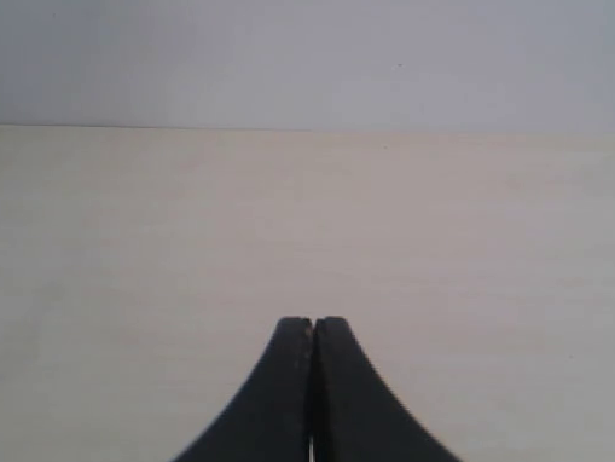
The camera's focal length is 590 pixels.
1. Which is the far one, pixel (77, 443) or pixel (336, 116)?
pixel (336, 116)
2. how far is it pixel (376, 381) to pixel (257, 121)
Give it in cm.
61.2 centimeters
3. What's the distance to pixel (376, 381) from the camera position, in cm?
9.2 centimeters
4. How far does the camera sit from pixel (195, 267), in cm?
46.9 centimeters
5. Compared with pixel (257, 121), is pixel (5, 253) farther from the camera?
nope
